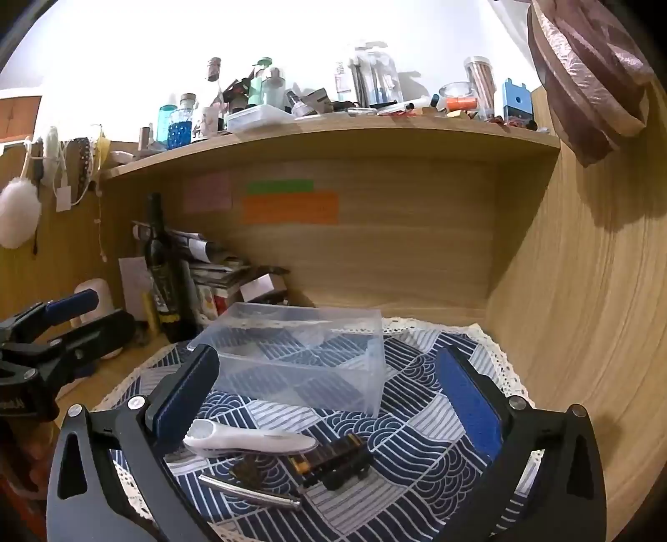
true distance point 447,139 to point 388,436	36.0 centimeters
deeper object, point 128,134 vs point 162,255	point 128,134
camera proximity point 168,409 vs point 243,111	point 168,409
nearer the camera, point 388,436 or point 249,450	point 249,450
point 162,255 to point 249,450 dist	35.9 centimeters
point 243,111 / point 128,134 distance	66.2 centimeters
